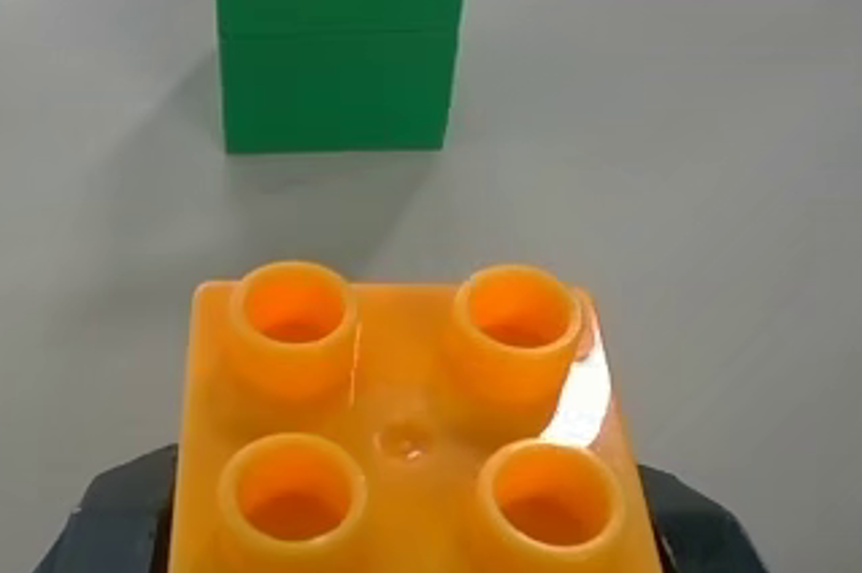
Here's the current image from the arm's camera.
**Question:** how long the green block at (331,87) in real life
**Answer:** ~32 mm

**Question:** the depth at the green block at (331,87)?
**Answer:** ~151 mm

